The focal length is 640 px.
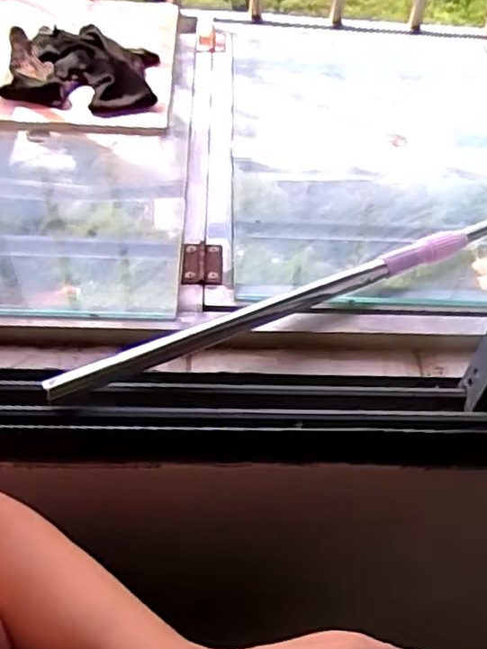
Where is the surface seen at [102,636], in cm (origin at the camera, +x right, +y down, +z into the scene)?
(-6.2, 13.7, 27.9)

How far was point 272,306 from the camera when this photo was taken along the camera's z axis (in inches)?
20.55

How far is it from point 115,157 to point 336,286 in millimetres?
294

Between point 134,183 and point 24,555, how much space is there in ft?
1.43

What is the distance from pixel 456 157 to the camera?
727 millimetres

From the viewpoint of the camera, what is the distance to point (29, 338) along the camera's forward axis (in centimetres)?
54.0

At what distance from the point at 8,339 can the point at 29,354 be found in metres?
0.02

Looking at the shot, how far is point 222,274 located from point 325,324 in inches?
4.12

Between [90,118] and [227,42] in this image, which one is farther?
[227,42]

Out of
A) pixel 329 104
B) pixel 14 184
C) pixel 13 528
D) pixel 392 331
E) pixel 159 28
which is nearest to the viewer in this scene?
pixel 13 528

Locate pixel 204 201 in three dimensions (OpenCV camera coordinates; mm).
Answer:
(-38, -122, 644)

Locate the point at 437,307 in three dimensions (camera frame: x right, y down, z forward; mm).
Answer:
(173, -15, 566)

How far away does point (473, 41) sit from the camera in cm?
90.0

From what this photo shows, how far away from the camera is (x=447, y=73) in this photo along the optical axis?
819 mm

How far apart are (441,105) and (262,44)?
256mm

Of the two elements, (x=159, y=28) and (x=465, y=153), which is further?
(x=159, y=28)

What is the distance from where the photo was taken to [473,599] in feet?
3.36

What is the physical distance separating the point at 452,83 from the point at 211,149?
32.5 centimetres

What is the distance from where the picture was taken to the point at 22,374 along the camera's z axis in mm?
503

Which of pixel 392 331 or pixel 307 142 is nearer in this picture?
pixel 392 331

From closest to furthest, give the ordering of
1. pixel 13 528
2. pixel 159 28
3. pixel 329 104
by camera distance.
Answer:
pixel 13 528 → pixel 329 104 → pixel 159 28

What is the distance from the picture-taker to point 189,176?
26.79 inches

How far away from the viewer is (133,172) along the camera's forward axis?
2.226 ft
